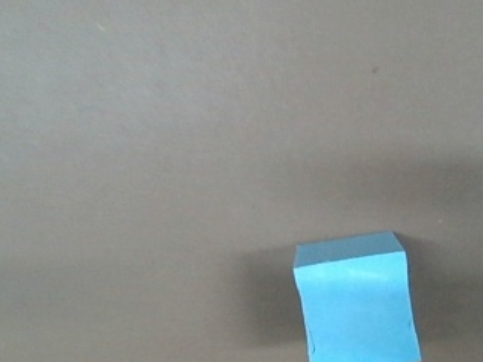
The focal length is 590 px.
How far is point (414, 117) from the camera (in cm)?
35.5
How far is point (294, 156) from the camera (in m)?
0.358
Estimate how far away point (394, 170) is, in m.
0.358
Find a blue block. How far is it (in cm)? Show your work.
Position in the image: (352, 279)
Edges: (303, 312), (409, 296)
Apparent size = sqrt((409 - 303)^2 + (312 - 296)^2) = 107 px
Physical size: about 5.7 cm
Depth = focal length * physical size / apparent size = 590 * 5.7 / 107 = 31.4 cm
